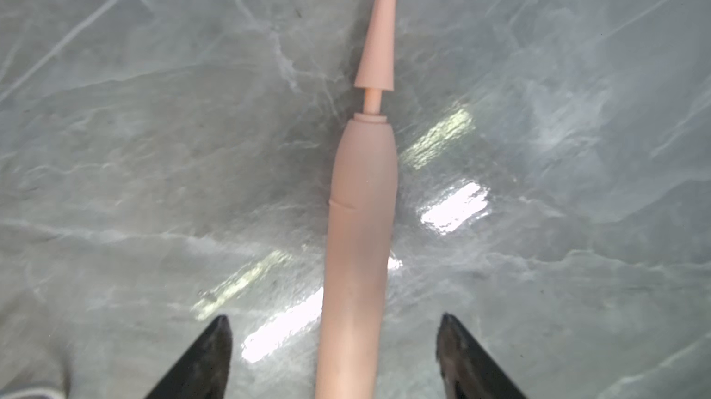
the toothbrush @ <364, 174> L-R distance from jaws (inches) = 0.4 to the right
the toothbrush @ <364, 174> distance from lens (inches) = 4.1
